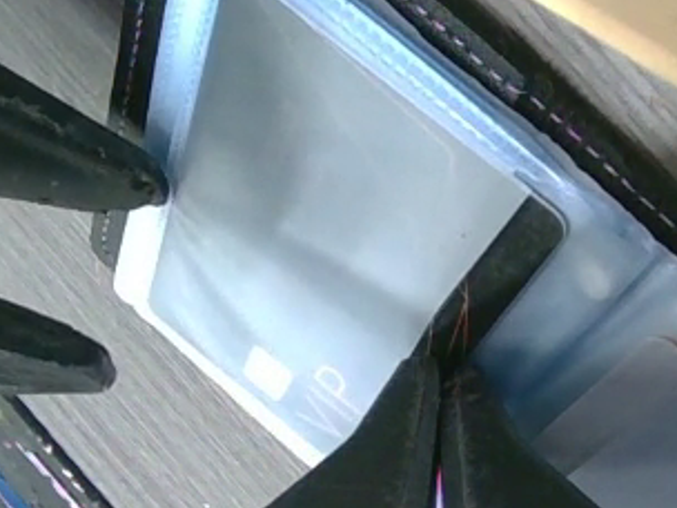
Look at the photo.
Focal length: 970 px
The spot at pixel (157, 308) vs the spot at pixel (324, 143), which is nearer the lens?
spot at pixel (324, 143)
I want to know how far the spot at pixel (332, 50) is from the camera. (Unit: cm)
12.2
Identify the one closer to the camera: the spot at pixel (132, 7) or the spot at pixel (32, 448).
spot at pixel (132, 7)
If I'm looking through this camera, how far away is the spot at pixel (34, 161) in cm?
15.0
depth from camera for the spot at pixel (457, 264)
(Unit: cm)
12.9
